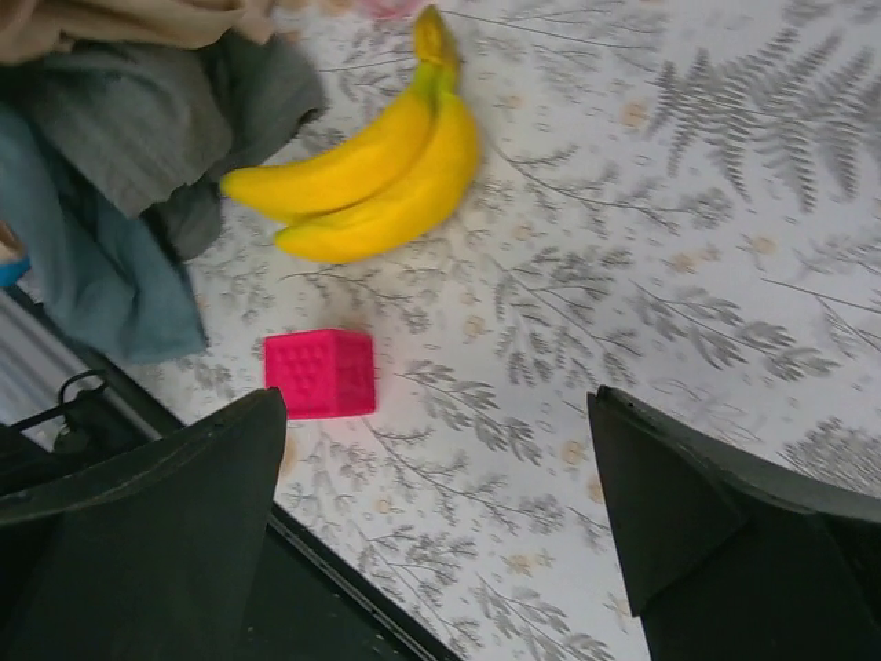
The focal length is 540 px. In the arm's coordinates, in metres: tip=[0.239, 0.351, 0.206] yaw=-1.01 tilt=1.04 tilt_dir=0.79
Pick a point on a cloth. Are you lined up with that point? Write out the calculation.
Cloth: pixel (112, 288)
Going straight down, the gripper lands at: (555, 399)
Offset right in the image ~ -0.336 m
Offset up in the image ~ 0.089 m
Image right, in the arm's axes = (cos(yaw), sin(yaw)) = (cos(-1.01), sin(-1.01)) = (0.532, -0.847)
Image up, in the arm's axes = (-sin(yaw), cos(yaw)) = (0.847, 0.532)
Move = offset right * image right + offset up * image up = -0.336 * (0.532, -0.847) + 0.089 * (0.847, 0.532) = (-0.103, 0.332) m
Target = tip + move = (0.239, 0.351) + (-0.103, 0.332) = (0.136, 0.683) m
Length of the move = sqrt((-0.103)**2 + 0.332**2) = 0.348 m
Lined up (within 0.02 m)? 0.348 >= 0.02, so no
